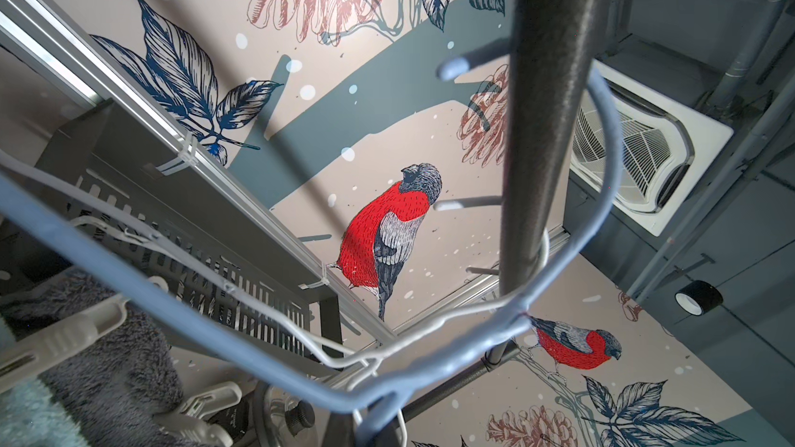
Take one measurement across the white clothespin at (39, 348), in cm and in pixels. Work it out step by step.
Physical size ~ 1.4 cm
Edges: (32, 334), (50, 367)
Size in the image = sqrt((50 - 32)**2 + (367 - 334)**2) = 38 px
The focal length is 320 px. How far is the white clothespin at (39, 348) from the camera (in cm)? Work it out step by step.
Depth = focal length * physical size / size in the image = 320 * 1.4 / 38 = 11.8 cm
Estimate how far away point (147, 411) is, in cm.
19.2
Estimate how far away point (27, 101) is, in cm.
26.4
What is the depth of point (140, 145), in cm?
26.5
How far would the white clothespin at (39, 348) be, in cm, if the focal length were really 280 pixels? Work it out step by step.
Depth = focal length * physical size / size in the image = 280 * 1.4 / 38 = 10.3 cm
